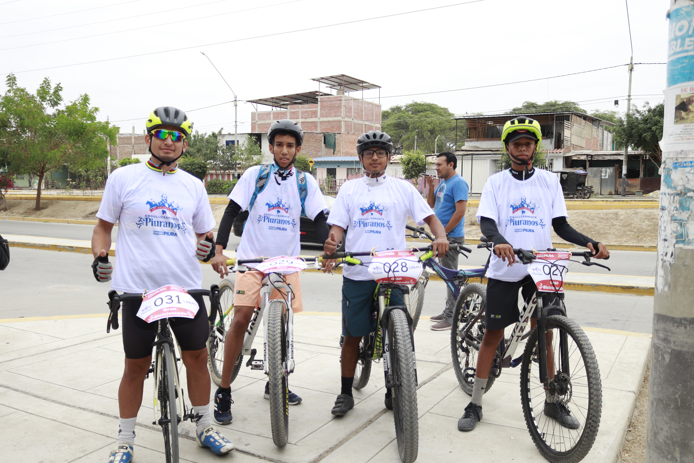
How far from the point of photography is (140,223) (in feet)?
10.2

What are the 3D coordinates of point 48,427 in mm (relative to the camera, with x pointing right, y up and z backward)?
(-2007, -1318, -3625)

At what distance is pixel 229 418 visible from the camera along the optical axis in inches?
147

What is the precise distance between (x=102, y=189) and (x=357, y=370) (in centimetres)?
5260

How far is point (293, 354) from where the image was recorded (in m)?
4.61

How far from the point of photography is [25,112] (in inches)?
1051

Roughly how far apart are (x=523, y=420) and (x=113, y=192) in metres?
3.08

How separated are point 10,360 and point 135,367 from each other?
278 cm

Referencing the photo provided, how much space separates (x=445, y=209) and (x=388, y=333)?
334cm

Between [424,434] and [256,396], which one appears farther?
[256,396]

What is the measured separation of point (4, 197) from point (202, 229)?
3439cm

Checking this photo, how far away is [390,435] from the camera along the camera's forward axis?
11.6 feet

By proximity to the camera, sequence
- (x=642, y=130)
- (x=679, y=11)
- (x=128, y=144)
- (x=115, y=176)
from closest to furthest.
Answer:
(x=679, y=11), (x=115, y=176), (x=642, y=130), (x=128, y=144)

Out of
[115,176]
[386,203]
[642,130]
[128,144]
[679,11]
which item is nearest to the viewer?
[679,11]

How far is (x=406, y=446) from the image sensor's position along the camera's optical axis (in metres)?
3.04

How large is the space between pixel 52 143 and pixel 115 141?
300cm

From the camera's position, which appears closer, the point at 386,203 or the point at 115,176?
the point at 115,176

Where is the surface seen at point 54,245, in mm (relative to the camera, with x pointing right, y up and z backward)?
(-7940, -391, -14617)

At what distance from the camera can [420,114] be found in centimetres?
7900

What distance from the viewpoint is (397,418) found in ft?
10.7

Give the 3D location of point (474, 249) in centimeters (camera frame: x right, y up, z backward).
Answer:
(343, -50, -1445)

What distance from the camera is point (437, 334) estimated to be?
19.8 feet
